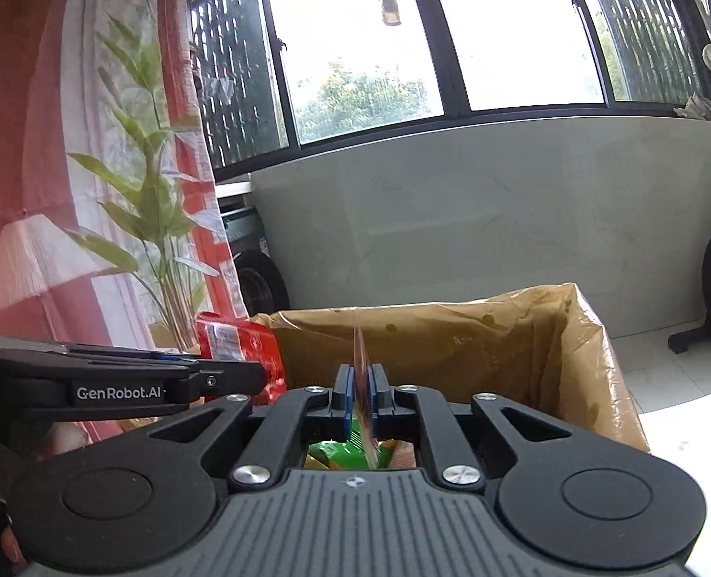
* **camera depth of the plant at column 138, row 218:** 0.585 m.
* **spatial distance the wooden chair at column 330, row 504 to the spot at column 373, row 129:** No wooden chair visible.
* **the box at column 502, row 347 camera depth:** 0.262 m.
